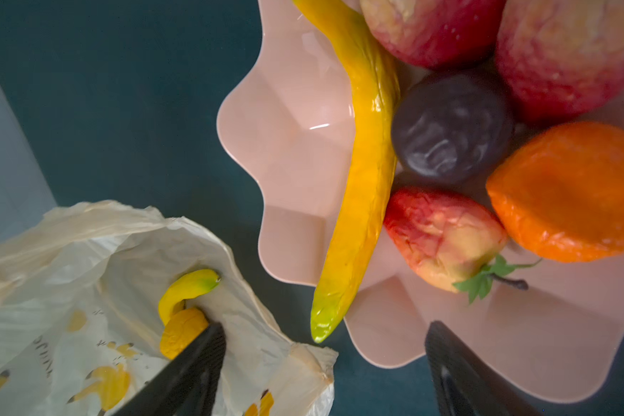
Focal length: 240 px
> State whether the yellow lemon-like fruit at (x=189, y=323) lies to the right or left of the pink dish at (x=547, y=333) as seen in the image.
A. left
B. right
A. left
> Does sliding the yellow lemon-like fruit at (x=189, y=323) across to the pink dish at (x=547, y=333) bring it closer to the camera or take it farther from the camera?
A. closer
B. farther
A. closer
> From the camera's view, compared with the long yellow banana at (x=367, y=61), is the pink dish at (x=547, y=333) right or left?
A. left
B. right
B. right
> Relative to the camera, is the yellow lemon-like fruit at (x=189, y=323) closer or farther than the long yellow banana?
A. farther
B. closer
A. farther
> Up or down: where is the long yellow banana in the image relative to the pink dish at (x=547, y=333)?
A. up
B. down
A. up
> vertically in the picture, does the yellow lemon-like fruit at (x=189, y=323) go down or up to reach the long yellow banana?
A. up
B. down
A. up
